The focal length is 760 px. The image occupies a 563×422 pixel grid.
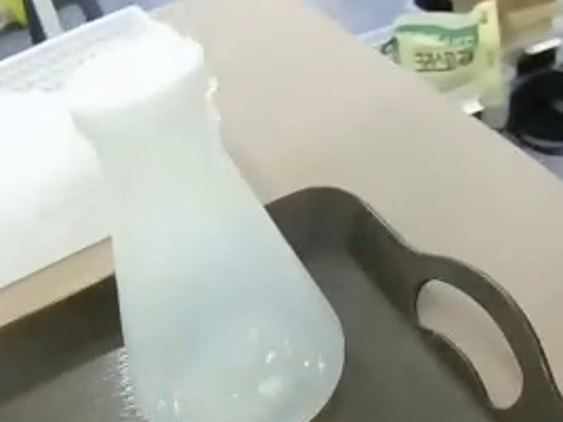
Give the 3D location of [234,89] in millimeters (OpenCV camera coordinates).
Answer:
(-39, -101, 622)

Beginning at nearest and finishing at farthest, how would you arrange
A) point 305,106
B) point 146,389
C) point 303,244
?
point 146,389 → point 303,244 → point 305,106

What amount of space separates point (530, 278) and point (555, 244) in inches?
1.15

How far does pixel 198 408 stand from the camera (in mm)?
316

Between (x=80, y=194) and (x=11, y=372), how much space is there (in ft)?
0.397

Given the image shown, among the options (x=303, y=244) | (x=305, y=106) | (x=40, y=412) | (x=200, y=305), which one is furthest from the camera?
(x=305, y=106)

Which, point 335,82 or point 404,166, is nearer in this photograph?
point 404,166

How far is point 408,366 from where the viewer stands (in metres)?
0.349

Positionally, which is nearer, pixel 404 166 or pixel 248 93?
pixel 404 166

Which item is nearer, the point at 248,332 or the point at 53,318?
the point at 248,332

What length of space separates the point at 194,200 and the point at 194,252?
2.1cm

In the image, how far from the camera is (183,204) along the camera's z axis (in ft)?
0.906

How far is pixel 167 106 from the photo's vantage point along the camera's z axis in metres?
0.255

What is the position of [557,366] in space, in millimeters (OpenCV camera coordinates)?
(129, 71, 334)

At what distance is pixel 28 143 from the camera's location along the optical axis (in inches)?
19.48

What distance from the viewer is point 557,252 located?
39.3 centimetres

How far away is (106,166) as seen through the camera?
0.266 m

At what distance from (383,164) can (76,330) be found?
21.9cm

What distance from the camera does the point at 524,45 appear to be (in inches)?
82.23

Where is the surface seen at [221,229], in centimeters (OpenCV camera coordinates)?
(-2.3, 0.7, 28.7)

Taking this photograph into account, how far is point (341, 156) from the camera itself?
0.509 meters

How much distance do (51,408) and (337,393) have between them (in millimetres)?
152

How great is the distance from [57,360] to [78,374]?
19 millimetres
